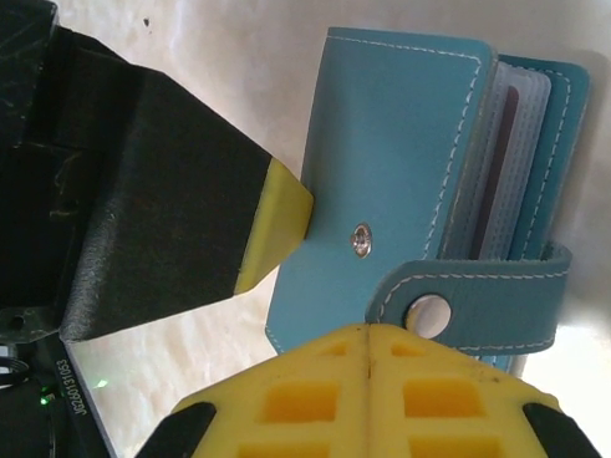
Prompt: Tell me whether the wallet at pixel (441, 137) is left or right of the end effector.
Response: right

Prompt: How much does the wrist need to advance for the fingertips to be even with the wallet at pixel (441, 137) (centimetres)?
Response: 2.9 centimetres

